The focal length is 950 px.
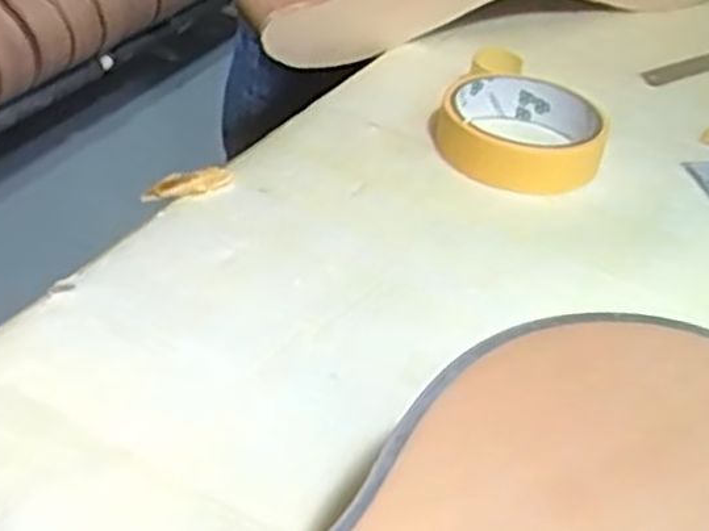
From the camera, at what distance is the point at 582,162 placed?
0.471 metres

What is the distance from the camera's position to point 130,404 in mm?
339

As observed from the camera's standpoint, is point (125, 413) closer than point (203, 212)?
Yes

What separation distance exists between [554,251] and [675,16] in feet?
1.096

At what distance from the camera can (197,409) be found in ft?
1.115

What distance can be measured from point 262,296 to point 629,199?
202mm

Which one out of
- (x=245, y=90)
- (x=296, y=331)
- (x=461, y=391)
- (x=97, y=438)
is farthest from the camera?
(x=245, y=90)

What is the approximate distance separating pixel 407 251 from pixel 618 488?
0.199 metres

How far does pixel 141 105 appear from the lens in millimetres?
1936

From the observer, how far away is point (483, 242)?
0.436m

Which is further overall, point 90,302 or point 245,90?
point 245,90

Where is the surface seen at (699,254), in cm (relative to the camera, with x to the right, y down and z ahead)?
(16.3, -0.5, 44.8)

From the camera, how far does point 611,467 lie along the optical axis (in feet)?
0.800

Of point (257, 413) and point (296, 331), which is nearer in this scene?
point (257, 413)

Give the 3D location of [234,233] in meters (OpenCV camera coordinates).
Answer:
(-0.053, -0.014, 0.426)

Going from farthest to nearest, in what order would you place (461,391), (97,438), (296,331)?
(296,331) > (97,438) > (461,391)

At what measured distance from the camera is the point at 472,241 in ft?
1.432

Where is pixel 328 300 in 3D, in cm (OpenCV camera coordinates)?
(-1.1, 1.4, 39.5)

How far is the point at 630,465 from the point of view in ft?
0.804

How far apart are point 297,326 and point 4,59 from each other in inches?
53.33

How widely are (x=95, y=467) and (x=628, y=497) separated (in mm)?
170

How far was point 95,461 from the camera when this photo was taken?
1.029 feet

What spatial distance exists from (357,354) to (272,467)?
0.064 meters
